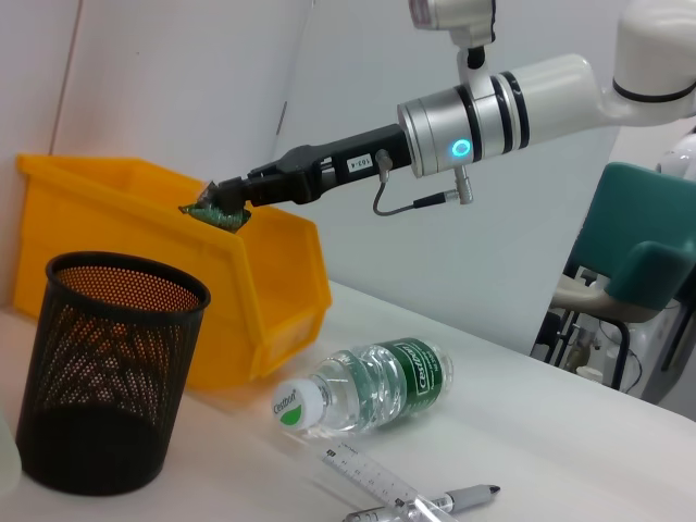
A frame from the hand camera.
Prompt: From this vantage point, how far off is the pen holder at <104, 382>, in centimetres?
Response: 32.8cm.

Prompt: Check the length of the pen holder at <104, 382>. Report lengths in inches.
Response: 5.1in.

